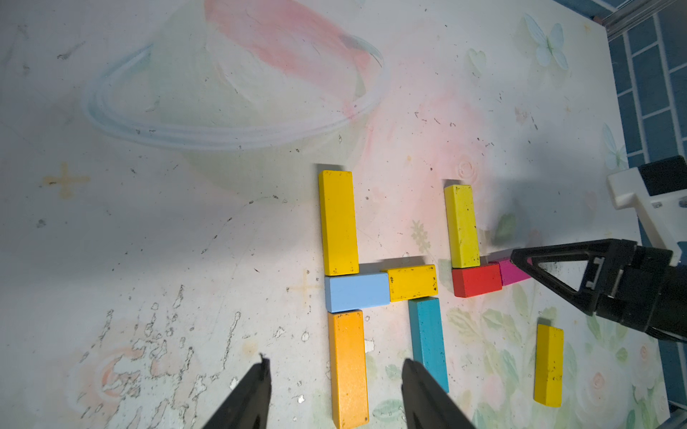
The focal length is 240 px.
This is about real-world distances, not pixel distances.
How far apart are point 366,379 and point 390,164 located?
0.647 ft

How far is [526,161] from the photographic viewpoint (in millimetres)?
344

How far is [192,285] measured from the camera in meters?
0.186

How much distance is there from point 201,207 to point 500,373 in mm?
365

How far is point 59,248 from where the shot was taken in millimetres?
161

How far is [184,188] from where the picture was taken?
0.190 m

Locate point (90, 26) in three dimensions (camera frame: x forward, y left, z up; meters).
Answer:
(0.179, 0.182, 0.140)

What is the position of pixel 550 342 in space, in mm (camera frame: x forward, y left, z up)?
(305, -272, -136)

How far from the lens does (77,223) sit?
166 millimetres

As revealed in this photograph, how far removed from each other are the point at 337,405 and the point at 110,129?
0.269 metres

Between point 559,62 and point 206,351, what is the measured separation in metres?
0.622

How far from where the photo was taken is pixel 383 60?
0.887ft

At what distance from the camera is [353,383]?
0.209m

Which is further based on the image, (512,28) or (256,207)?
(512,28)

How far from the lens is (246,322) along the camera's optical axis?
19.7 cm

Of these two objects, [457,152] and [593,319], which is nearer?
[457,152]

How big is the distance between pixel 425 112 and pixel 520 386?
0.336 meters

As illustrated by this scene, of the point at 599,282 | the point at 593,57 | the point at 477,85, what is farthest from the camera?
the point at 593,57

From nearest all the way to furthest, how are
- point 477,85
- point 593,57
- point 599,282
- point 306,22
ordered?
point 599,282
point 306,22
point 477,85
point 593,57

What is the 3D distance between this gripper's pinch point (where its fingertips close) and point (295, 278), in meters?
0.125

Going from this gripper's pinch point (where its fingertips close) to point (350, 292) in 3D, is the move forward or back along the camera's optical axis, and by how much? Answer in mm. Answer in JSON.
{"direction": "forward", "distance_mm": 119}

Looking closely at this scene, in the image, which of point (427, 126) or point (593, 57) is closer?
point (427, 126)

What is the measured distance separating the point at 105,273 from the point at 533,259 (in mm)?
376

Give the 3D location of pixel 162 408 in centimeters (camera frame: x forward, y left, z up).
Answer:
(17.2, 12.5, -12.1)

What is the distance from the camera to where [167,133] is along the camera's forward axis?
0.622 ft

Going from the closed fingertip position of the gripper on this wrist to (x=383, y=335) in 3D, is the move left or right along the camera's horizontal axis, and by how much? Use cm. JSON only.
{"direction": "right", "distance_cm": 4.5}

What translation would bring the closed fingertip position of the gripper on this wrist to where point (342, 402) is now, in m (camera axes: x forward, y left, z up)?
(0.109, -0.004, -0.088)
